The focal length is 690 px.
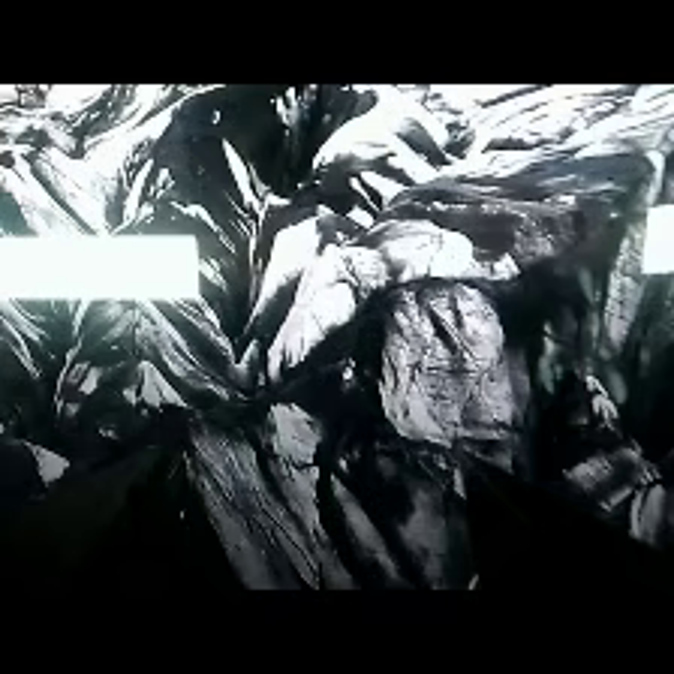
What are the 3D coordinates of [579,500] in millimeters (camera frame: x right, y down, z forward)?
(145, 65, 351)

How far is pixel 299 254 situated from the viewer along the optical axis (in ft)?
1.049

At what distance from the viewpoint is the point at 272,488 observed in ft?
1.190

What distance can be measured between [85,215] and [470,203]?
17.6 cm

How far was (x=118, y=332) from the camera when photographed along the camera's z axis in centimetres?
34.0

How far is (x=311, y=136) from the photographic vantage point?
11.90 inches

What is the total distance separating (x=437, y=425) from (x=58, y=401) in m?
0.193

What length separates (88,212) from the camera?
1.054 ft

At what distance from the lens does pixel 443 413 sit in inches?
13.38

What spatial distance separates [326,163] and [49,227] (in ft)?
0.436

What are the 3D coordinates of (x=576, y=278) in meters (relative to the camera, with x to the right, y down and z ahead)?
(0.129, -0.043, 0.314)

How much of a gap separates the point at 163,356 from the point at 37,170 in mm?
103

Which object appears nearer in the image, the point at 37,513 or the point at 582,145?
the point at 37,513

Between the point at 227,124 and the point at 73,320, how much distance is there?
0.120m

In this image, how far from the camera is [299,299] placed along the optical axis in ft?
1.072

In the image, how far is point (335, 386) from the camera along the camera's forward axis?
1.115 feet

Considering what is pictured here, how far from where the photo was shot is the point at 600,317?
1.048 ft

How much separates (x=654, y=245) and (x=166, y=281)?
222 millimetres

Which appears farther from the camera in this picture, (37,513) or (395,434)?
(395,434)

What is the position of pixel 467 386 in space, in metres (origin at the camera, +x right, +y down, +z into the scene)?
(0.085, 0.006, 0.334)
